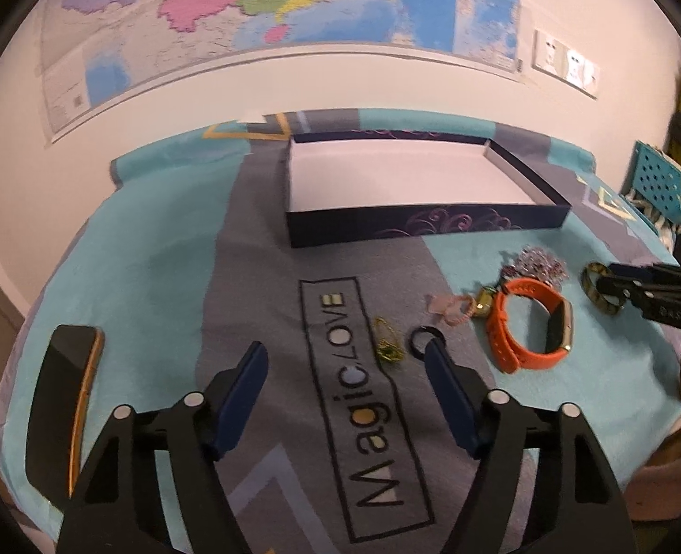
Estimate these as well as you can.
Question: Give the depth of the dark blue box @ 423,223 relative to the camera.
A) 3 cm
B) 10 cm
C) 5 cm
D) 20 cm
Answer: D) 20 cm

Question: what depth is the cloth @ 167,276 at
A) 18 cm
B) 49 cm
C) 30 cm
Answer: A) 18 cm

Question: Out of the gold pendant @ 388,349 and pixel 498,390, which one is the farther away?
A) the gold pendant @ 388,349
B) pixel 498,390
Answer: A) the gold pendant @ 388,349

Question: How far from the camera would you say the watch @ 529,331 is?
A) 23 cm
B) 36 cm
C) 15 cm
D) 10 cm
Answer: C) 15 cm

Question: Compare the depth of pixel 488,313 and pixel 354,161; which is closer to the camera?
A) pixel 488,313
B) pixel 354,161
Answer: A) pixel 488,313

